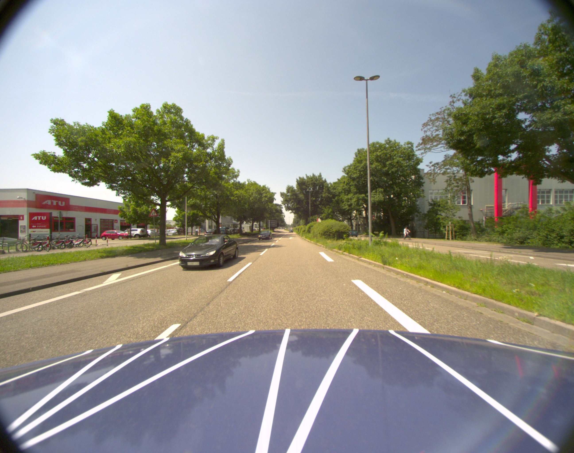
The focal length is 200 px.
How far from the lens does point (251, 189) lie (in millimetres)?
37894

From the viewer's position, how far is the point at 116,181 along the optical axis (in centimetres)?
1320

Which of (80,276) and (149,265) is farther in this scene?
(149,265)

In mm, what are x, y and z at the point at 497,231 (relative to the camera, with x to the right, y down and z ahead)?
(24864, 326, 23964)

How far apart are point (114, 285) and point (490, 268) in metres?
11.6

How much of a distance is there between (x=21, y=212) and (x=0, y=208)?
118 inches

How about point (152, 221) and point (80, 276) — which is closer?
point (80, 276)

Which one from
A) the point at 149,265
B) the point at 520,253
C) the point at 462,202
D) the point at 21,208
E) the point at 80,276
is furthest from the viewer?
the point at 462,202

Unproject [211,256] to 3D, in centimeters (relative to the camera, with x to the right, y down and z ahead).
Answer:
(-305, 112, 803)

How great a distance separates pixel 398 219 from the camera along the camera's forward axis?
3849 cm

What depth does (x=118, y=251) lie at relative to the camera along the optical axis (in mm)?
12824

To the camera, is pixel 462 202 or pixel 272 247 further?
pixel 462 202

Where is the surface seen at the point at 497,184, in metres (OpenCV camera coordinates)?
(37.87, -8.01, 36.45)

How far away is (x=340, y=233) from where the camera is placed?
1775 centimetres

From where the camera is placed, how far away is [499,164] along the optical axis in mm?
15118

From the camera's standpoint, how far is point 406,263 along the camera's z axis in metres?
6.57

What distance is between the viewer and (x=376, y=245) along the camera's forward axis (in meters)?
11.4

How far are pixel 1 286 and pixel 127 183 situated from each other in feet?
30.4

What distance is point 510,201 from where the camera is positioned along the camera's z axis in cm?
3991

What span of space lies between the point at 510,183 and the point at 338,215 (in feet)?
132

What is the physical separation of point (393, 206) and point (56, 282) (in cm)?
3784

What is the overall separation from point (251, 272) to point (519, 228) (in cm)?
3004

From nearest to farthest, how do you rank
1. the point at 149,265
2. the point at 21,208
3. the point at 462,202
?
the point at 149,265 < the point at 21,208 < the point at 462,202
